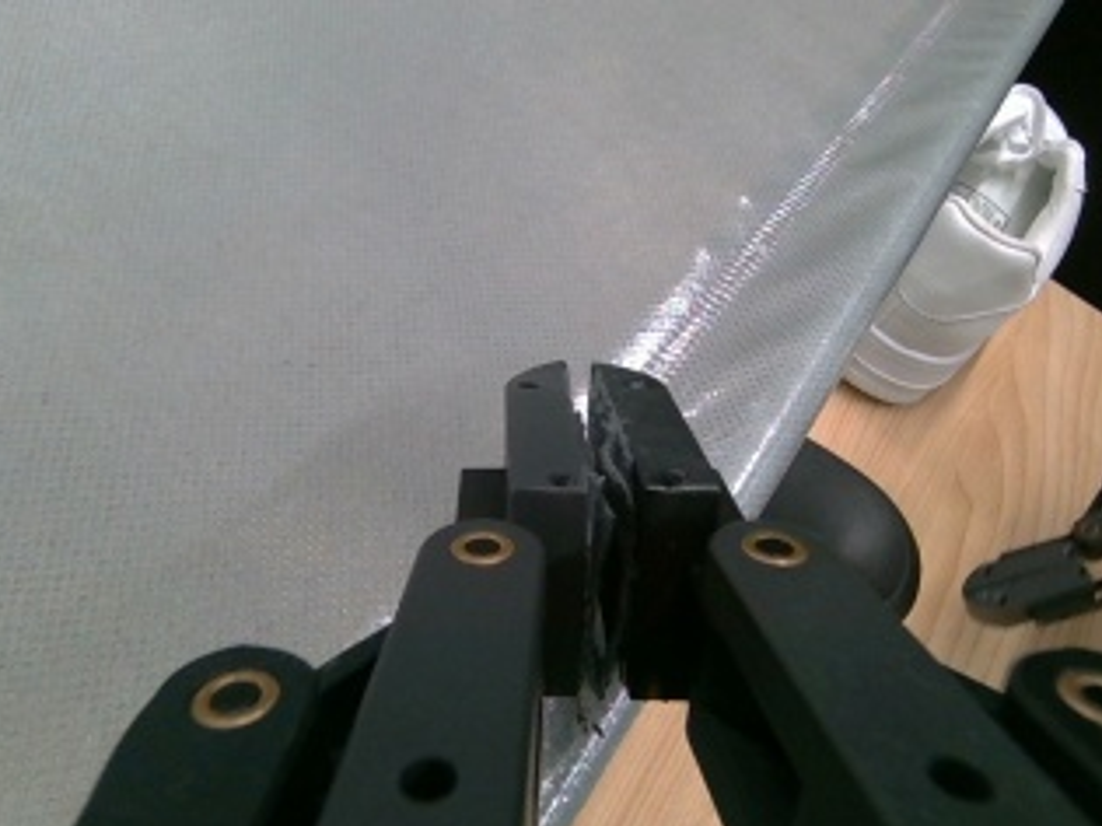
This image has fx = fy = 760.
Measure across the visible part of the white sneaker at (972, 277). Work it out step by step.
True size ≈ 16.9 cm
Endpoints: (899, 400), (1061, 130)
Size in the image = √((1061 - 899)² + (400 - 130)²) = 315 px
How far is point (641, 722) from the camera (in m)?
0.289
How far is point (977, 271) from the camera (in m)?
0.327
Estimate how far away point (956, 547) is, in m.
0.363
